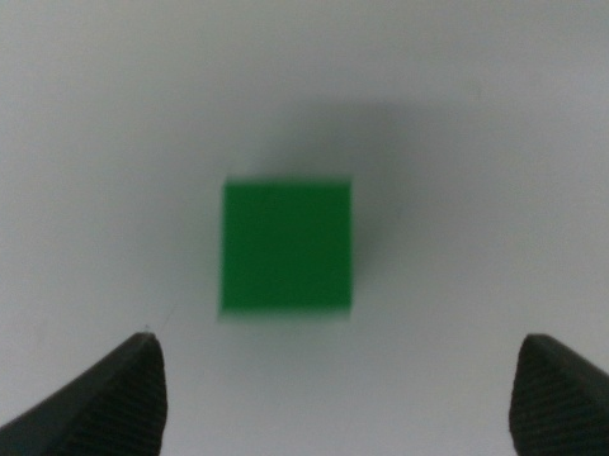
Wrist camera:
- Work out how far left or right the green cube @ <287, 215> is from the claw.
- Left 0.5in
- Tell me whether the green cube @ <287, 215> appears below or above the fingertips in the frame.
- Above
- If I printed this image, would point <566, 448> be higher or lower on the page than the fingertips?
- Lower
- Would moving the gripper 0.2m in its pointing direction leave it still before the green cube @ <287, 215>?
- No
